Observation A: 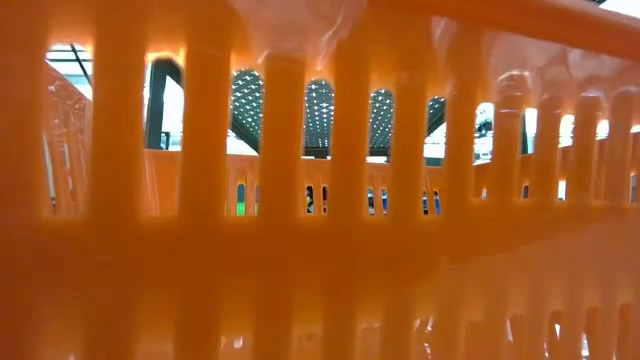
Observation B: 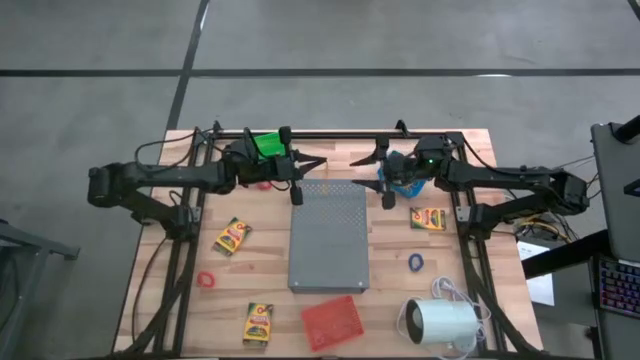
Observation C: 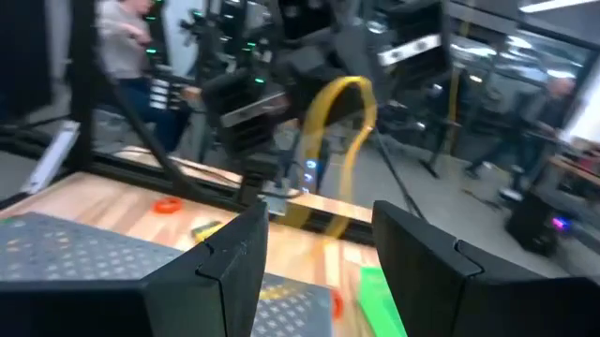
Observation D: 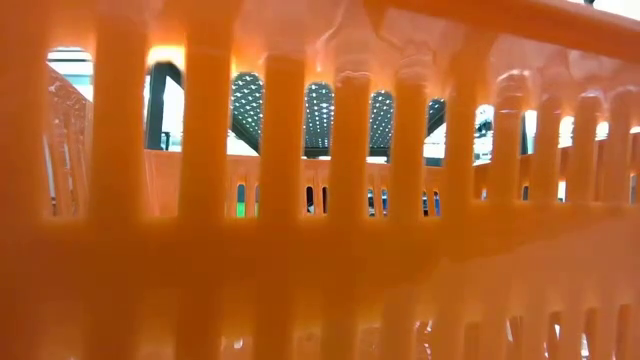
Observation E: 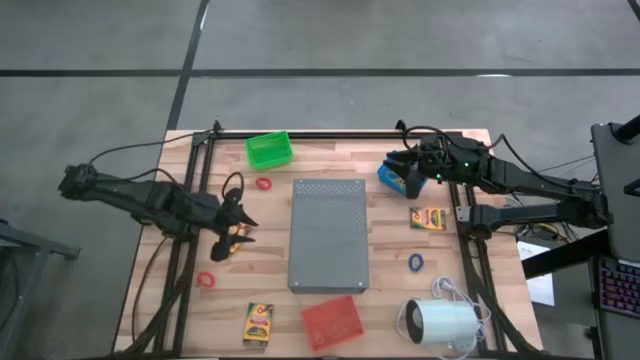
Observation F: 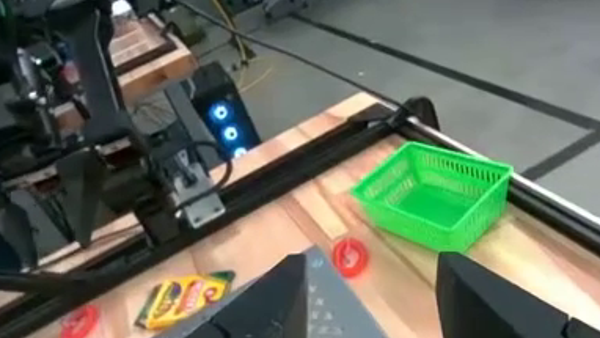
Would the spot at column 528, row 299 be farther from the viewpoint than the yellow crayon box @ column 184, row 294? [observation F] No.
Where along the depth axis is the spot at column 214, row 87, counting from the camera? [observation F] The spot at column 214, row 87 has a depth from the camera of 222.8 cm.
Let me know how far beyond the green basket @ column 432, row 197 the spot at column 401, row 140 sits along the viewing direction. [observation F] The distance from the camera to the spot at column 401, row 140 minus the distance to the green basket @ column 432, row 197 comes out to 12.6 cm.
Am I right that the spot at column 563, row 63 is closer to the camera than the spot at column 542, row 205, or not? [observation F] No.
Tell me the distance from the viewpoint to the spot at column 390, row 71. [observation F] The depth of the spot at column 390, row 71 is 310.2 cm.
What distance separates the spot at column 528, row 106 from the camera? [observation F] The z-distance from the camera to the spot at column 528, row 106 is 225.0 cm.
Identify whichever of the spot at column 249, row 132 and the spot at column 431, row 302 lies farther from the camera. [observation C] Given the spot at column 249, row 132 and the spot at column 431, row 302, the farther one from the lens is the spot at column 249, row 132.
